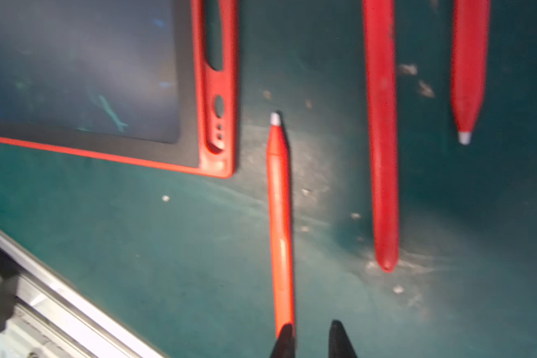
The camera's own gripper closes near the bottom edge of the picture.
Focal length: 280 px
Relative to my fingers, the tablet at (60, 51) is on my left.
Aiming the tool tip at the red stylus at (476, 29) without moving forward requires 5.2 cm right and 9.0 cm up.
Measured in the wrist cam image, the tablet at (60, 51)'s vertical distance from the end effector's aim line is 8.3 cm up.
The remaining forward travel before the fingers are even with the red stylus at (476, 29) is 3.4 cm.
